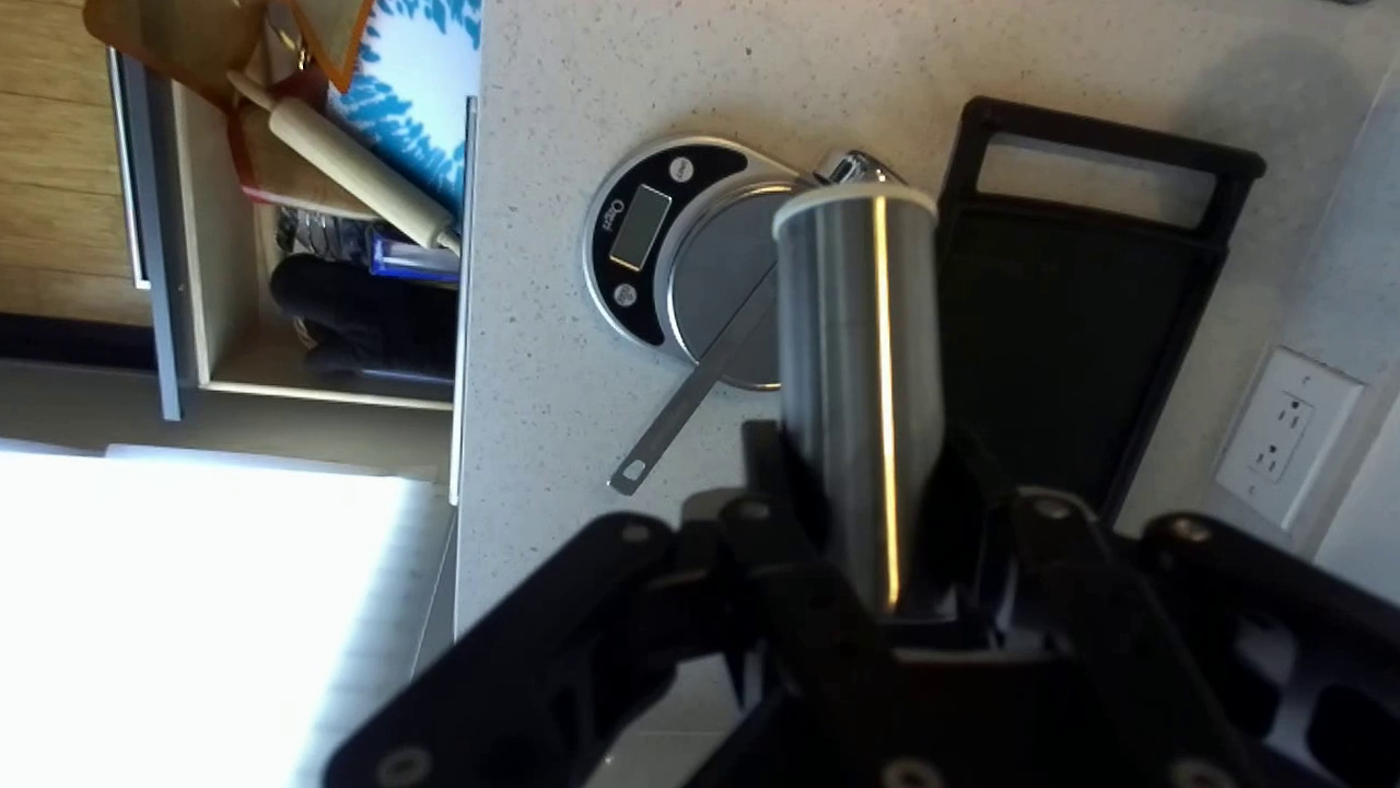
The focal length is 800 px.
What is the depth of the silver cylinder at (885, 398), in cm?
15.9
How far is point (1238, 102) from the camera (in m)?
0.570
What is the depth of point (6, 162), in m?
1.271
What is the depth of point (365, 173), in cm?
107.5
